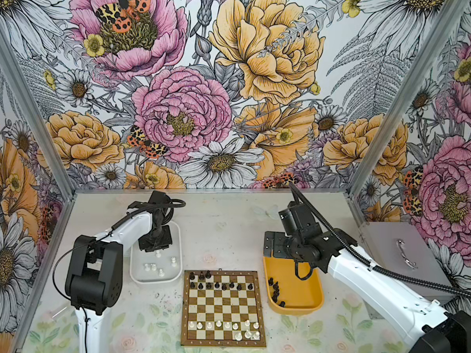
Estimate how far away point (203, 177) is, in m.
1.244
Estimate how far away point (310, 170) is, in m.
1.223
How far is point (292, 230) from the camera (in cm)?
66.0
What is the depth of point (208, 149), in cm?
113.7
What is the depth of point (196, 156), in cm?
115.8
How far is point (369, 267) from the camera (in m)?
0.518
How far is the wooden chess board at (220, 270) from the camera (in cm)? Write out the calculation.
Edges: (185, 270), (255, 269)
True size ≈ 23.2 cm
Apparent size = sqrt((255 - 185)^2 + (270 - 269)^2) = 70 px
Focal length ≈ 300 px
Depth = focal length * true size / apparent size = 300 * 23.2 / 70 = 99.4 cm
